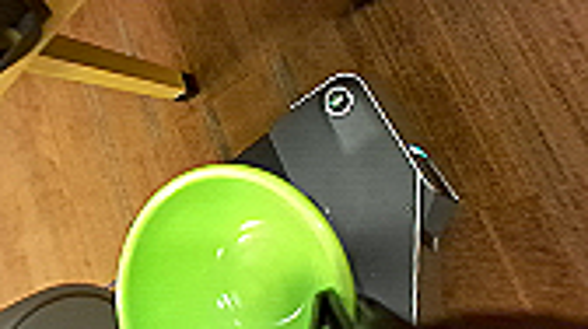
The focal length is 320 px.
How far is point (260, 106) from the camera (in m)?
1.017
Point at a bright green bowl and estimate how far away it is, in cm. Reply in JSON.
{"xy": [232, 257], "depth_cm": 16.5}
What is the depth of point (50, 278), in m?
1.756
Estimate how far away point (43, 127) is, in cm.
168.1
